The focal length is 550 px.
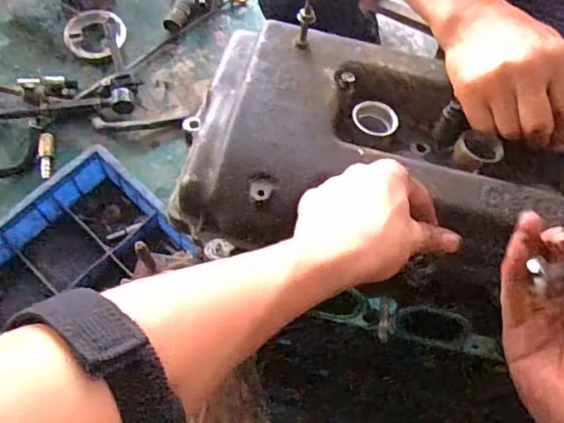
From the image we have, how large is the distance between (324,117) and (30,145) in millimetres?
812

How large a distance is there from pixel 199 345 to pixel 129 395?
36mm

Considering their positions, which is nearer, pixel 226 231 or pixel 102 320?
pixel 102 320

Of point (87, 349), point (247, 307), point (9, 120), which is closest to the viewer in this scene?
point (87, 349)

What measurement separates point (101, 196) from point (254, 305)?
0.859 meters

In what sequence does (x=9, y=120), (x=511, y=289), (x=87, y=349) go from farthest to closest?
(x=9, y=120) > (x=511, y=289) > (x=87, y=349)

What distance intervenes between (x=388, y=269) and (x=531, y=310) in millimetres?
84

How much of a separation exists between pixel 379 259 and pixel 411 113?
184 millimetres

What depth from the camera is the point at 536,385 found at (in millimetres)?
308

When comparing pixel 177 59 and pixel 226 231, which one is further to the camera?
pixel 177 59

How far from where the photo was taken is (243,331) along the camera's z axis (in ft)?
0.741

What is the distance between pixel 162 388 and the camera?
18.7cm

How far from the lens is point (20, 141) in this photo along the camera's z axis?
1.049 meters

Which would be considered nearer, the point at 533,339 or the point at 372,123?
the point at 533,339

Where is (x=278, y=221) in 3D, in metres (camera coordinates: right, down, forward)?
(-0.002, 0.008, 0.402)

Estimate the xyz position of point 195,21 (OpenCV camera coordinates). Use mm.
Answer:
(-186, -408, 1187)

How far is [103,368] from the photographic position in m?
0.169

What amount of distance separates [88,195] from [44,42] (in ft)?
1.266

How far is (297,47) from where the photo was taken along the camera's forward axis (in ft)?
1.463

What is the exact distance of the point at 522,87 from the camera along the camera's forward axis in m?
0.396

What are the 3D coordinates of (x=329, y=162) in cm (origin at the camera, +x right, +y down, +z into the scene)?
(3.5, -3.6, 41.1)

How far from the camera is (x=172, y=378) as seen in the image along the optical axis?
0.195 metres

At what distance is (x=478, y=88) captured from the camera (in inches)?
15.99
